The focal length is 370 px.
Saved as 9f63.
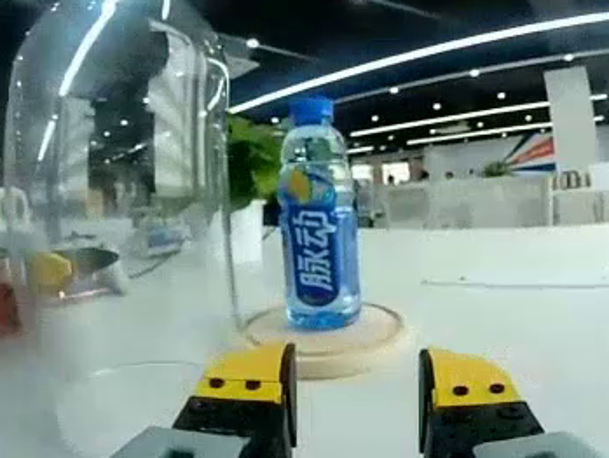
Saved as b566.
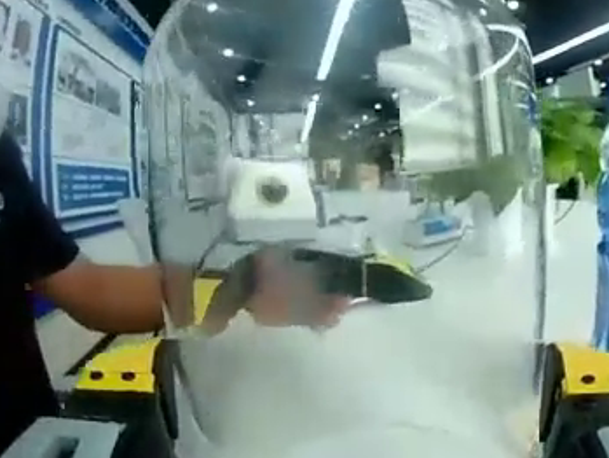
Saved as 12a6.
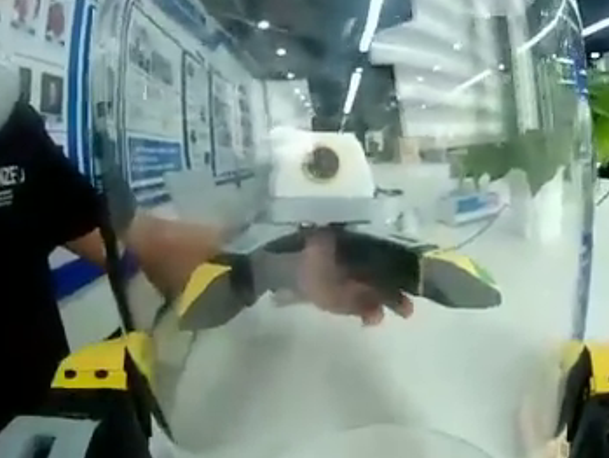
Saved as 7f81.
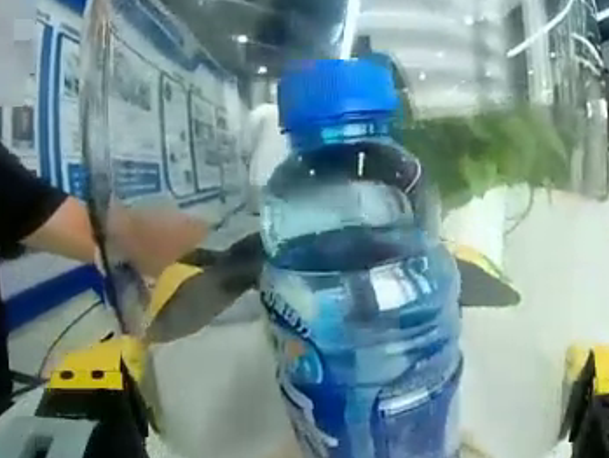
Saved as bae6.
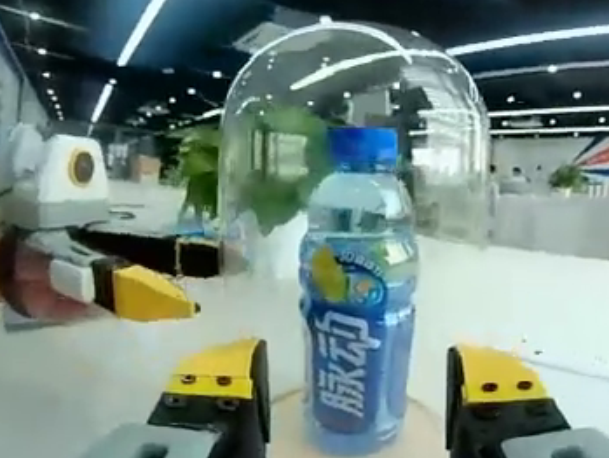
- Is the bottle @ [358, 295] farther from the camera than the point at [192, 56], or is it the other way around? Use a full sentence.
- Of the bottle @ [358, 295] and the point at [192, 56], the camera is farther from the point at [192, 56].
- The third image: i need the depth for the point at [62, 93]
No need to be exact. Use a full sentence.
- In camera coordinates, the point at [62, 93] has a depth of 1.5 meters.
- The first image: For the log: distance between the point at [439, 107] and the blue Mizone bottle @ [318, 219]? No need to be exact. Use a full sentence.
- As the crow flies, the point at [439, 107] to the blue Mizone bottle @ [318, 219] is 5.3 meters.
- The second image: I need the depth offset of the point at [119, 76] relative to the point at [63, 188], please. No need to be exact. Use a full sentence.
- Relative to the point at [63, 188], the point at [119, 76] is further back by 0.7 meters.
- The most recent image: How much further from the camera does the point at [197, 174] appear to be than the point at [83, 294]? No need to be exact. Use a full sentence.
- The difference in camera distance, the point at [197, 174] minus the point at [83, 294], is 0.4 meters.
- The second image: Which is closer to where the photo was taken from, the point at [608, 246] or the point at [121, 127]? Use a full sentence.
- The nearer to the camera, of the point at [608, 246] and the point at [121, 127], is the point at [608, 246].
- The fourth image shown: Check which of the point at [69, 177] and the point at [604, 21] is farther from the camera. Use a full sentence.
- As for the point at [69, 177] and the point at [604, 21], the farther away is the point at [604, 21].
